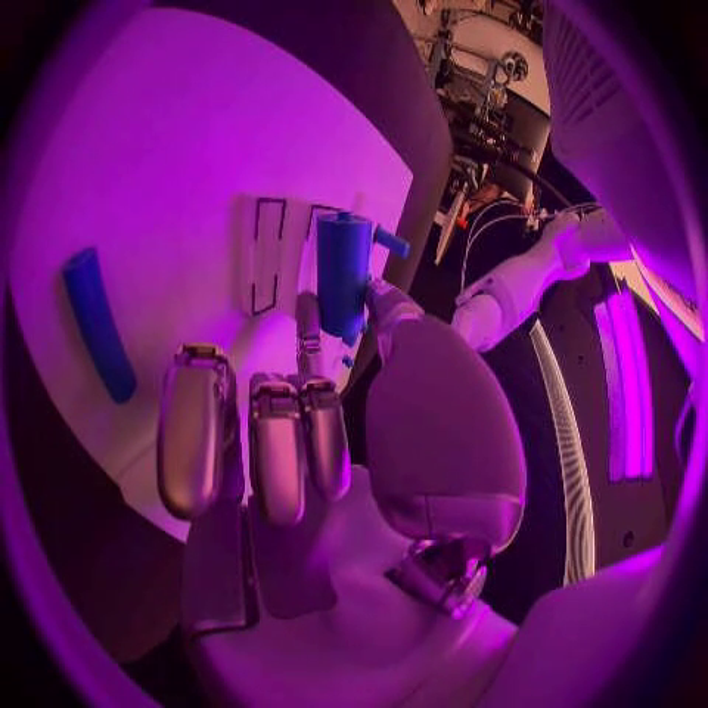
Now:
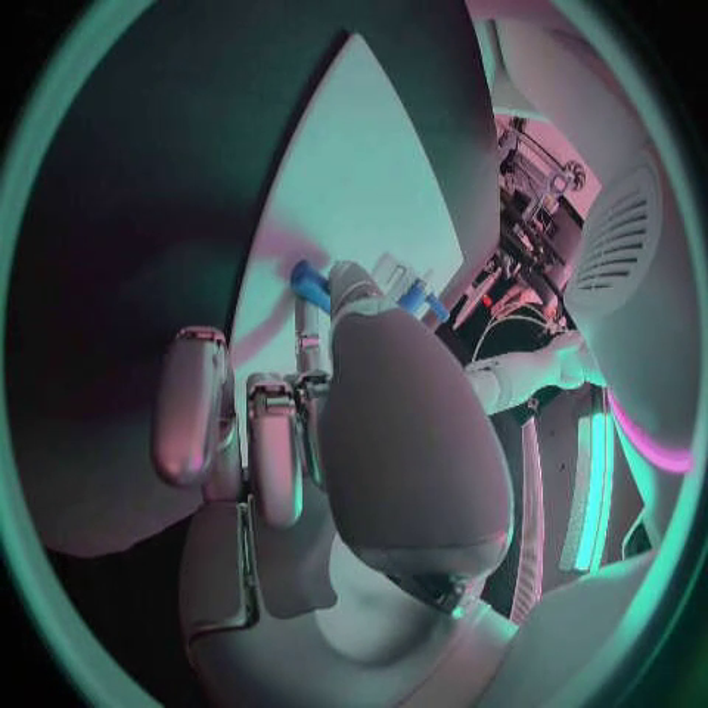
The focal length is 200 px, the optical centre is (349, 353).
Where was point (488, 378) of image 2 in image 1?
[487, 302]
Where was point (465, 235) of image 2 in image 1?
[399, 135]
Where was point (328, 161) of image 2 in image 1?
out of view
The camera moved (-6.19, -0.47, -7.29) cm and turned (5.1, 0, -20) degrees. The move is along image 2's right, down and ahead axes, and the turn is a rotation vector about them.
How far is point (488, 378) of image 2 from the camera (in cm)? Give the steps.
Same point in image 1: (487, 302)
Lens distortion: too large to triangulate
Estimated depth ~ 40.4 cm
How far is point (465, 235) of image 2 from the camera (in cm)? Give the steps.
Same point in image 1: (399, 135)
Lens distortion: too large to triangulate
Estimated depth ~ 26.1 cm
